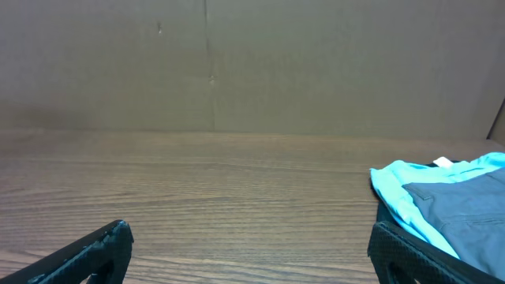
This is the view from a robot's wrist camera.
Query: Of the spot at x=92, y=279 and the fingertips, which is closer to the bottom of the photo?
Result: The spot at x=92, y=279.
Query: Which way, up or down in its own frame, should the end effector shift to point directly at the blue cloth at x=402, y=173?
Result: Down.
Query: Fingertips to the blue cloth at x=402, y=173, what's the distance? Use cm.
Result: 44 cm.
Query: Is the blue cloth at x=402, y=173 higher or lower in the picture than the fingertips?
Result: Higher.
